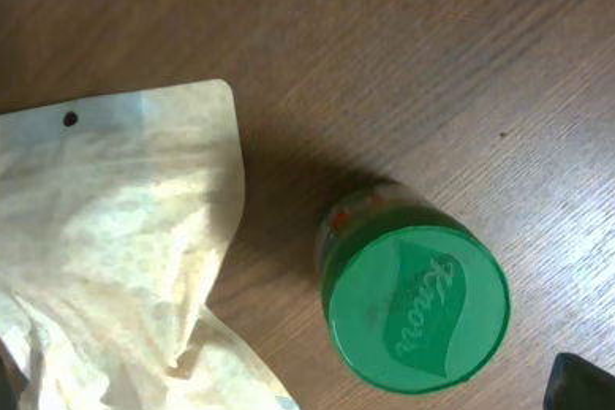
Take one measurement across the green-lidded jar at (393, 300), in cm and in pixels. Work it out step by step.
Real size ≈ 6.3 cm
Edges: (341, 353), (465, 229)
Size in pixels = √((465 − 341)² + (353 − 229)²) = 175 px
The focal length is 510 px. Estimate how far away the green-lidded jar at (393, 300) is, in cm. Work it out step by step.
Distance from the camera = focal length × real size ÷ size in pixels = 510 × 6.3 ÷ 175 = 18.4 cm
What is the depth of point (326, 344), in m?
0.276
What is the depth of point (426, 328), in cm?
18.6
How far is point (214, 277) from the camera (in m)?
0.254
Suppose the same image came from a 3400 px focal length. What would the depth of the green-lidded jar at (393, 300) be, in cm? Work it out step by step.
Distance from the camera = focal length × real size ÷ size in pixels = 3400 × 6.3 ÷ 175 = 122.4 cm
